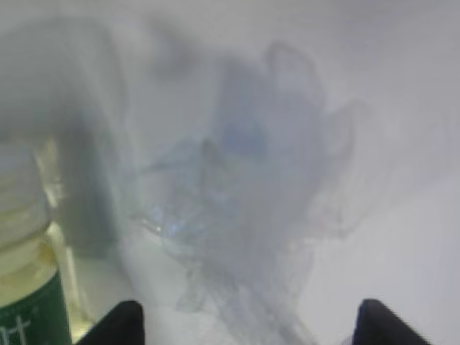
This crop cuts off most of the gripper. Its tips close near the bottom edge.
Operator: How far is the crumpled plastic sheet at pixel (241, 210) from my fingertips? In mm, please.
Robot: 47
